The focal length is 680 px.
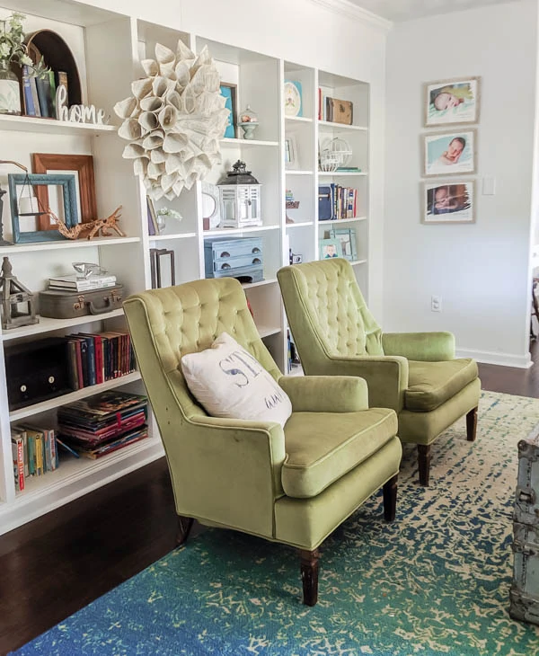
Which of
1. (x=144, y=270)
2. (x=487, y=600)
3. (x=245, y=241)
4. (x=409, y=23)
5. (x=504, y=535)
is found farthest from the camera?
(x=409, y=23)

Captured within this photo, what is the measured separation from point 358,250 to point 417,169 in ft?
2.60

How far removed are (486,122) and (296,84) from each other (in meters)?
1.53

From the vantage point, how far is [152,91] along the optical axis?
10.3ft

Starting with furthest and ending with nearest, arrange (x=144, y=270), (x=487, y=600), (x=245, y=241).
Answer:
(x=245, y=241), (x=144, y=270), (x=487, y=600)

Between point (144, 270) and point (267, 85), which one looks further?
point (267, 85)

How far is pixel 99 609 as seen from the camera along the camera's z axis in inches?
87.4

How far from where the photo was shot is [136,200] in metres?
3.27

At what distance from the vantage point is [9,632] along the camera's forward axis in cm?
214

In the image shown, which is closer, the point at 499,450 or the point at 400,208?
the point at 499,450

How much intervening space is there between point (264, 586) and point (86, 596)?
0.61 m

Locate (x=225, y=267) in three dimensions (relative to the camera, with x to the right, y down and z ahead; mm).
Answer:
(-251, -349, 3891)

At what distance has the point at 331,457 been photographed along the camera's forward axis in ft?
7.41

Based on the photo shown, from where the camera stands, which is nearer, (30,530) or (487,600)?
(487,600)

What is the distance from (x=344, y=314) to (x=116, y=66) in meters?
1.67

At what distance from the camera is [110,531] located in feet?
9.09

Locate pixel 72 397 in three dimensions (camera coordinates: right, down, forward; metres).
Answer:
(-0.89, 0.31, 3.04)

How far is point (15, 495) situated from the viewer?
112 inches

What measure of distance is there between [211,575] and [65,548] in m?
0.64

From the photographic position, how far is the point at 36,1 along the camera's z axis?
2.85 meters

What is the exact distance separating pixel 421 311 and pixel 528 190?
127 centimetres

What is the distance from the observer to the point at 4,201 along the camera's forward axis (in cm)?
301

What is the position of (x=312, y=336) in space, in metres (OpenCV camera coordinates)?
(0.20, 0.04, 3.24)
